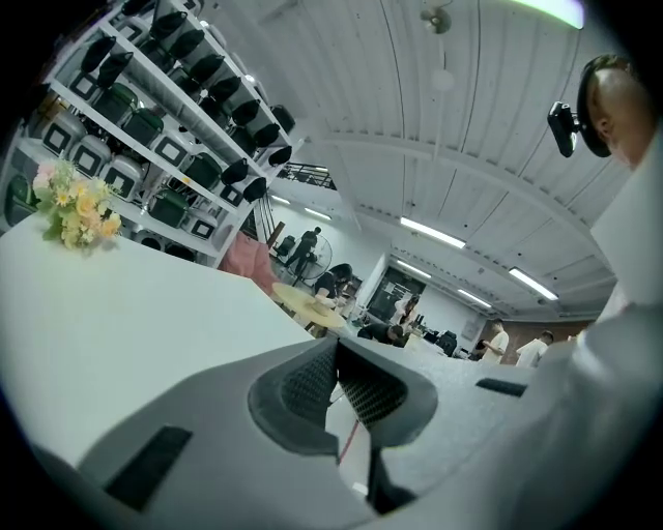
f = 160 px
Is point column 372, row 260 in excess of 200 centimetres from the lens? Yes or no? yes
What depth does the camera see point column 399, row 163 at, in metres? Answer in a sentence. From the lens, point column 399, row 163 is about 2.016 metres away.
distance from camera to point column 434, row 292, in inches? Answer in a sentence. The distance from the camera to point column 434, row 292 is 189.0 inches.
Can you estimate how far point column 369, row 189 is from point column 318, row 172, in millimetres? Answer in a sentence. Measured in 3D, the distance from point column 318, row 172 to point column 369, row 189 is 2796 millimetres.
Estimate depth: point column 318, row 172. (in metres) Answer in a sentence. In this image, the depth of point column 318, row 172 is roughly 4.967 metres.
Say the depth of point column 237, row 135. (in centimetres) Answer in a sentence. From the lens, point column 237, row 135 is about 94.3 centimetres away.
